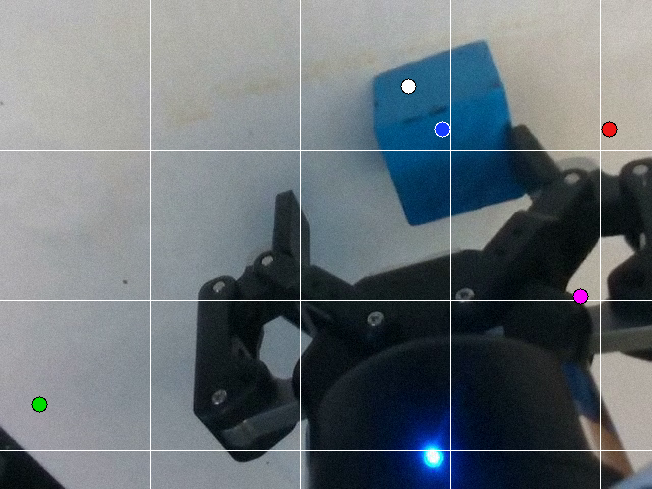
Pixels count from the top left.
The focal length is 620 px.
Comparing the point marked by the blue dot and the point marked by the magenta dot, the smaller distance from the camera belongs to the point marked by the blue dot.
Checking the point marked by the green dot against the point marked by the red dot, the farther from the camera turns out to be the point marked by the green dot.
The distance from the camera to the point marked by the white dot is 9.7 inches.
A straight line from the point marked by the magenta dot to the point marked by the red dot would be 4.0 inches long.
